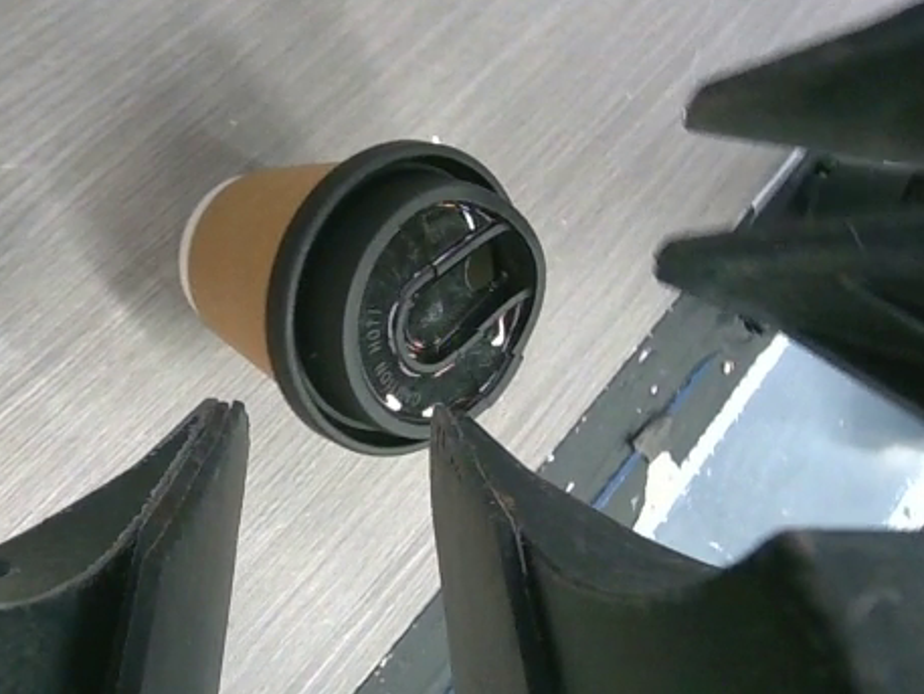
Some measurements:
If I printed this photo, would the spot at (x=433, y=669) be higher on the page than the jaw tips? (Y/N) N.
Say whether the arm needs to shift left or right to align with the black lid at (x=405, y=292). Right.
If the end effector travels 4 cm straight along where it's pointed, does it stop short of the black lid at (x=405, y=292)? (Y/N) Y.
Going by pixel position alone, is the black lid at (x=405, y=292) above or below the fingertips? Above.
